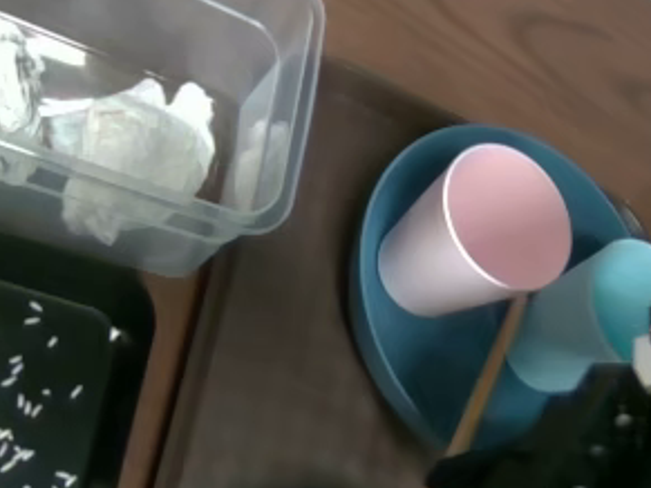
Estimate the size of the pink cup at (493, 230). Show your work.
Actual size ≈ 9.7 cm
Edges: (416, 315), (545, 175)
Size in pixels = sqrt((545 - 416)^2 + (315 - 175)^2) = 190 px
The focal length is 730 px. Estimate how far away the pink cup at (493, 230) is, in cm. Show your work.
Depth = focal length * actual size / size in pixels = 730 * 9.7 / 190 = 37.3 cm
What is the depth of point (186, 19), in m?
0.36
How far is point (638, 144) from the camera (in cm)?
54.0
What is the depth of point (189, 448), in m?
0.36
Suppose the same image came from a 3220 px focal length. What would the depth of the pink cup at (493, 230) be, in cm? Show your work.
Depth = focal length * actual size / size in pixels = 3220 * 9.7 / 190 = 164.4 cm
